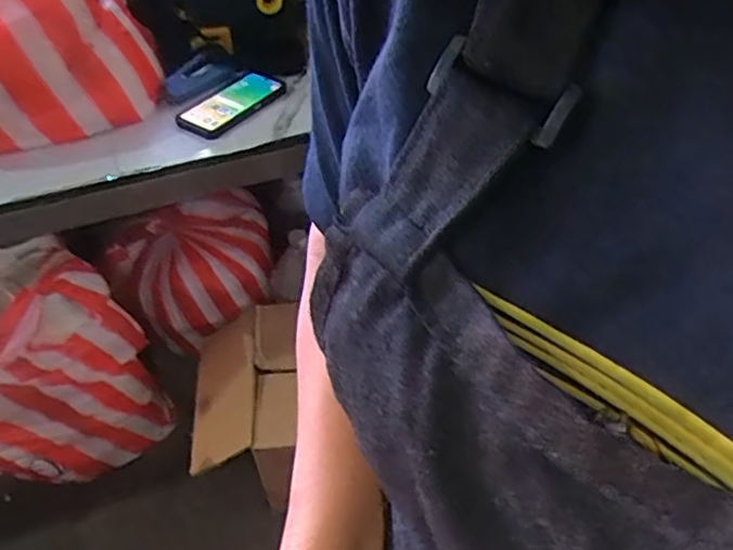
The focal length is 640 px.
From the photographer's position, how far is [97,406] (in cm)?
116.4

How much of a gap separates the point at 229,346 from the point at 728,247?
1.16m

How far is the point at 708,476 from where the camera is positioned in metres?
0.13

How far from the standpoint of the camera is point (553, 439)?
138mm

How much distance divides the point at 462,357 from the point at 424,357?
1.2 centimetres

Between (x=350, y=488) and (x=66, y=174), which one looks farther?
(x=66, y=174)

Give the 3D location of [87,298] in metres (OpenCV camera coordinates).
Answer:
(-0.451, 0.038, 1.037)

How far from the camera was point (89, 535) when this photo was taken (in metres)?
1.22

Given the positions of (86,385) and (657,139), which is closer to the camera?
(657,139)

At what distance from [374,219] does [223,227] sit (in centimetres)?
124.6

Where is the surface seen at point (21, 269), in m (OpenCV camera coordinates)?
(-0.577, -0.010, 1.074)

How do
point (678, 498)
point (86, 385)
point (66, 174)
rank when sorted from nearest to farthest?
1. point (678, 498)
2. point (66, 174)
3. point (86, 385)

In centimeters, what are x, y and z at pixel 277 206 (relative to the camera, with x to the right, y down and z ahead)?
(-21.1, -16.2, 151.6)

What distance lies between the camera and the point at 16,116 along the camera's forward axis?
81.4 centimetres

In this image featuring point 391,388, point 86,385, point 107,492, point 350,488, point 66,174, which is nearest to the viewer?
point 391,388

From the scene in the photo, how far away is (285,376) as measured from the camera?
44.85 inches

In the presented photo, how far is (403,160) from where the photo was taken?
17.9 centimetres

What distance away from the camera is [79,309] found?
1.03 meters

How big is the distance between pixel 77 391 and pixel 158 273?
25.6 centimetres

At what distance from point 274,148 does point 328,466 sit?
0.71m

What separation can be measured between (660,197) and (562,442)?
2.48 inches

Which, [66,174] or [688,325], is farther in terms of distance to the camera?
[66,174]

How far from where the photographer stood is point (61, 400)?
110.3 cm
